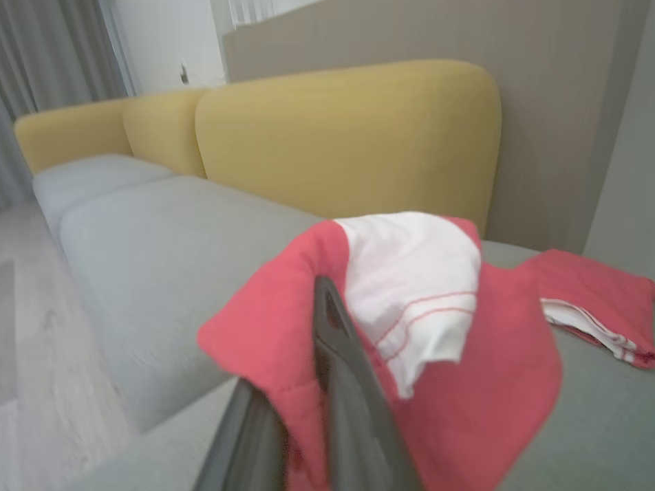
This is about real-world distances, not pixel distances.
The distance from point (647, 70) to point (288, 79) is 898 mm.
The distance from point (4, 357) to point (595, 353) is 1490 mm.
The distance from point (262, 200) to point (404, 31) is 611 mm.
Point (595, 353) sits 384 mm from the camera.
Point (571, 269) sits 496 mm from the camera.
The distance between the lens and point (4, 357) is 971 mm.
